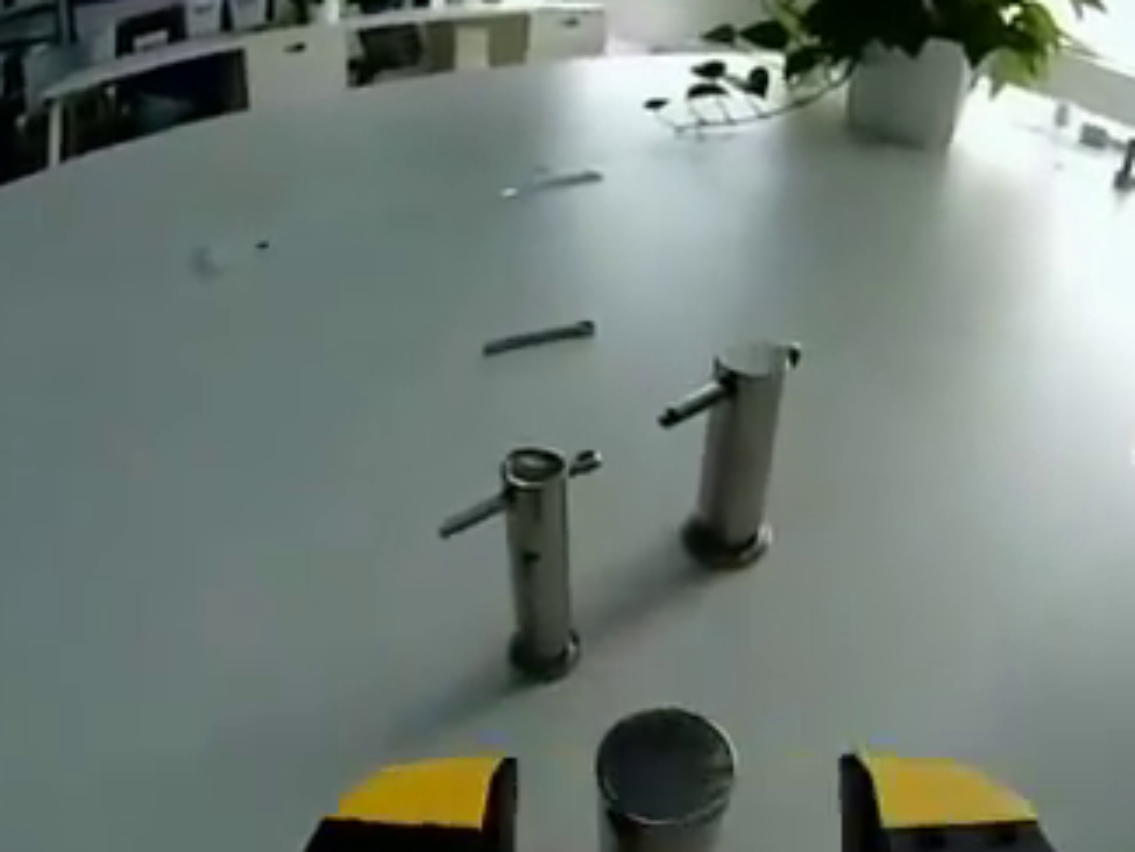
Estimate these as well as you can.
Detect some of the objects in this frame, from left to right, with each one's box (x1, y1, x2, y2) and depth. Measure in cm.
1. metal cylinder: [499, 447, 580, 681], 14.7 cm
2. metal cylinder: [681, 342, 800, 569], 21.3 cm

